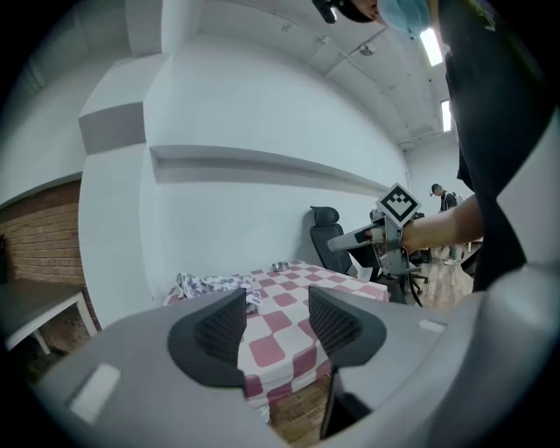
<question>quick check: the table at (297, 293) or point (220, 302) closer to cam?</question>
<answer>point (220, 302)</answer>
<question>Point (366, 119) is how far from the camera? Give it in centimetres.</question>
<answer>158.8</answer>
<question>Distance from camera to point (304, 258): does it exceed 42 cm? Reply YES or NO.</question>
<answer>YES</answer>
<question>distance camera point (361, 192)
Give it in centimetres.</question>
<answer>151.8</answer>
